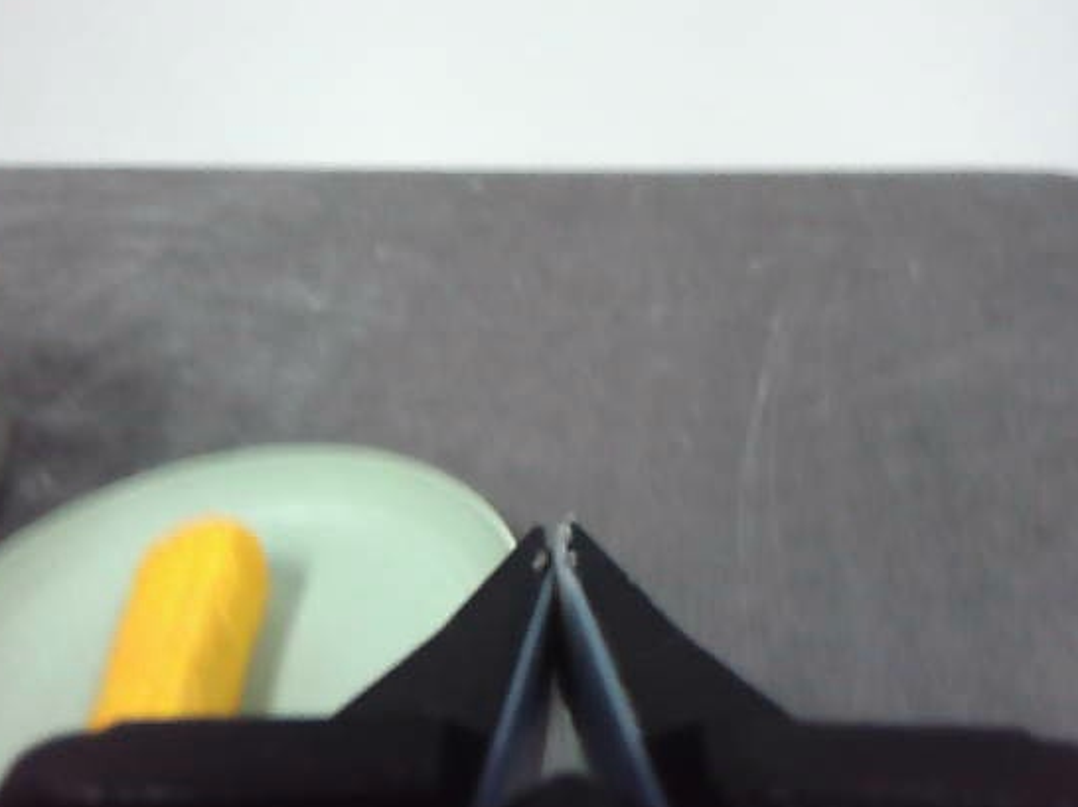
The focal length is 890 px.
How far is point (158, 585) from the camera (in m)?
0.29
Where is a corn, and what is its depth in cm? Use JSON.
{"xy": [192, 618], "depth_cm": 27.4}
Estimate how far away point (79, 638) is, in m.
0.32
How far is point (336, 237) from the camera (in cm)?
66.5
